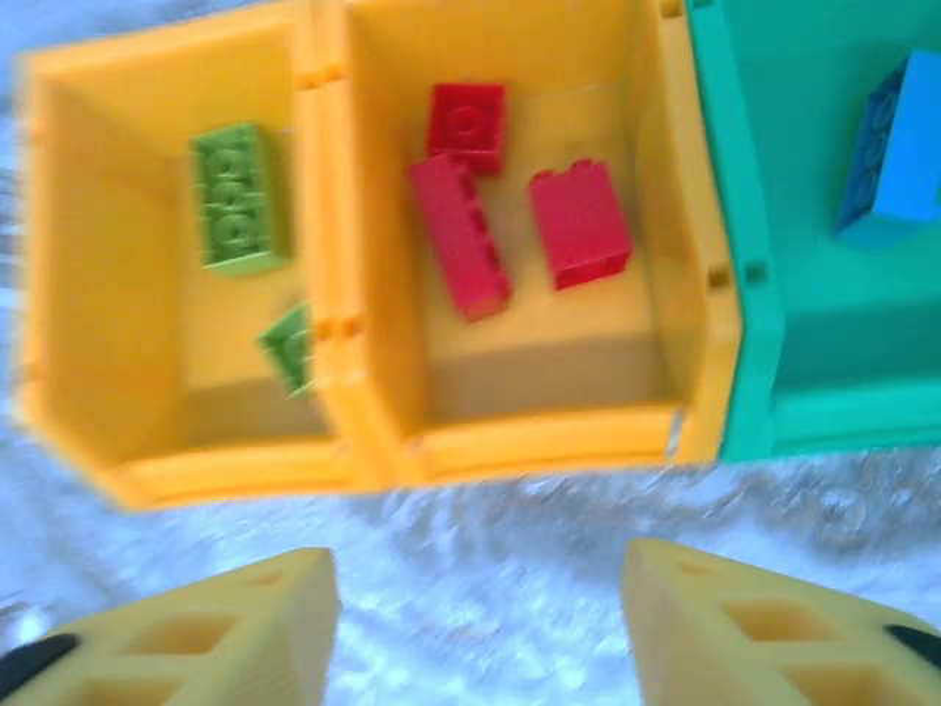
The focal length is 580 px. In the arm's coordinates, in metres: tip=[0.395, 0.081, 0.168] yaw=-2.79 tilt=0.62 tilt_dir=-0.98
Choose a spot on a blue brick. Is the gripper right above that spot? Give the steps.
Blue brick: at (890, 194)
Spot straight below the gripper: (538, 492)
Error right in the picture: about 0.131 m
Error up in the picture: about 0.105 m
Picture right, in the arm's axes = (cos(yaw), sin(yaw)) = (cos(-2.79), sin(-2.79)) = (-0.939, -0.344)
Picture up, in the arm's axes = (-sin(yaw), cos(yaw)) = (0.344, -0.939)
Move = error right * picture right + error up * picture up = 0.131 * (-0.939, -0.344) + 0.105 * (0.344, -0.939) = (-0.087, -0.144) m
Target = tip + move = (0.395, 0.081) + (-0.087, -0.144) = (0.308, -0.063) m
Length of the move = sqrt((-0.087)^2 + (-0.144)^2) = 0.168 m
Lined up (within 0.02 m)? 0.168 >= 0.02, so no
